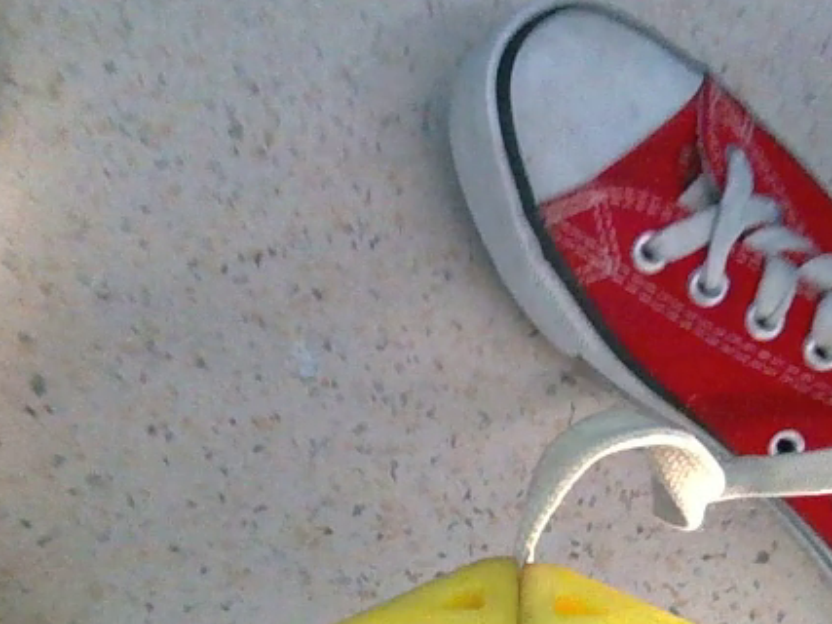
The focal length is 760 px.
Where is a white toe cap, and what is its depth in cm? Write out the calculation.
Location: (593, 84)
Edges: (536, 26), (629, 150)
Apparent span = sqrt((629 - 536)**2 + (150 - 26)**2) = 155 px
Actual span ~ 3.9 cm
Distance = focal length * actual span / apparent span = 760 * 3.9 / 155 = 19.1 cm
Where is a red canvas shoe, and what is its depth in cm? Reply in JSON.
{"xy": [667, 242], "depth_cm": 18.7}
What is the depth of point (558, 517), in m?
0.204
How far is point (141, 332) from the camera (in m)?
0.195
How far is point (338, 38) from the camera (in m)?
0.231
